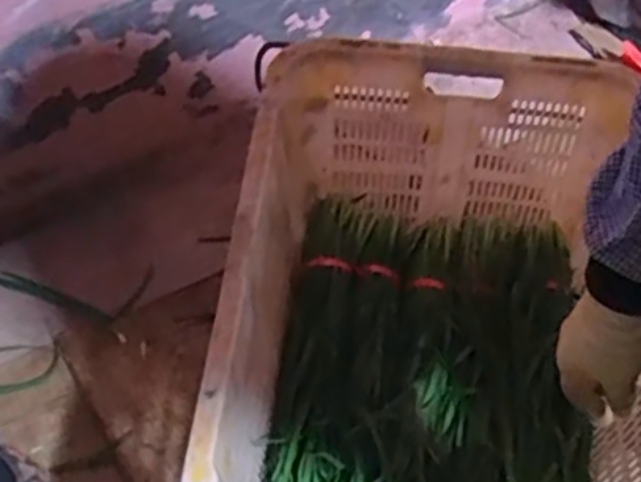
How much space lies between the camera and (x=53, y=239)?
1.57 m

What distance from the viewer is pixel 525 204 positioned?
1.23 metres

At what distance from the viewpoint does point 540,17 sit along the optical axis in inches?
68.35

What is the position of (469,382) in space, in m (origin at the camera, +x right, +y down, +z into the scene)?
(0.207, 0.197, 1.086)

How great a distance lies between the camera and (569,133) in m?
1.11

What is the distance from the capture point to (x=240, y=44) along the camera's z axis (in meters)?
1.62

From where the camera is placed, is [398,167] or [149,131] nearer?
[398,167]

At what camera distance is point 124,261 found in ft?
4.81

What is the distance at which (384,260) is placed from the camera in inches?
48.76

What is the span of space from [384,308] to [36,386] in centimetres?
56.2

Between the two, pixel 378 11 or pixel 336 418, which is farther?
pixel 378 11

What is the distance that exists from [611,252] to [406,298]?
642mm

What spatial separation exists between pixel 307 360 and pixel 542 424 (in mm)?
339

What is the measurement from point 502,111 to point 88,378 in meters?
0.75

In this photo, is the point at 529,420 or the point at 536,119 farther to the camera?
the point at 536,119

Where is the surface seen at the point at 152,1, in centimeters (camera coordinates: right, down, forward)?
(-29.9, -42.6, 150.2)

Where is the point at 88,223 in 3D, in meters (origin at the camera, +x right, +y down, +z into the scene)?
(-0.447, -0.032, 1.602)

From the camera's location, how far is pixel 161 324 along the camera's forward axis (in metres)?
1.33

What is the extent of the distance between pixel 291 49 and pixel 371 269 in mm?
352

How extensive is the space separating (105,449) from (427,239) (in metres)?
0.57

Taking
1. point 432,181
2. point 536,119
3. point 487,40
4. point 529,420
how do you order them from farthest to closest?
1. point 487,40
2. point 432,181
3. point 536,119
4. point 529,420

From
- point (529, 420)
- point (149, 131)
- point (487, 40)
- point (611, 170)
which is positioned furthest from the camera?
point (487, 40)

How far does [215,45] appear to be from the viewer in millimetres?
1596
